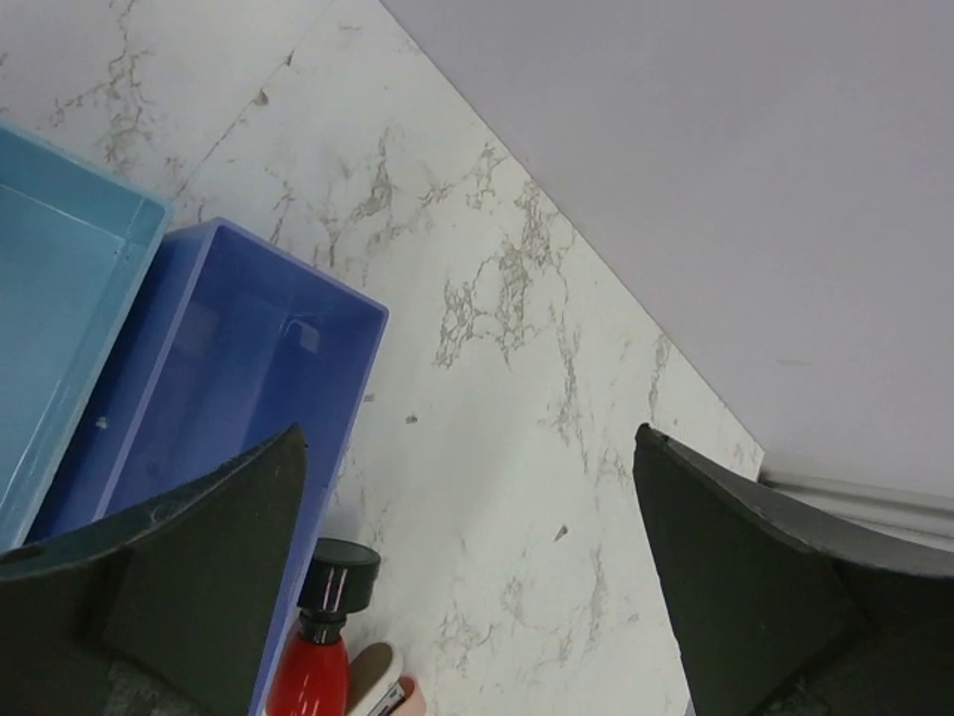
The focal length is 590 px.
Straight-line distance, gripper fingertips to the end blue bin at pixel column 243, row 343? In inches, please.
My estimate: 5.9 inches.
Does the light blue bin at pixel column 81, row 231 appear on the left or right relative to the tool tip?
It's left for the light blue bin at pixel column 81, row 231.
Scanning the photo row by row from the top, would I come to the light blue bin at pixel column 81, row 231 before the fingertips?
Yes.
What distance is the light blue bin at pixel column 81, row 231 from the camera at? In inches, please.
Roughly 8.5 inches.
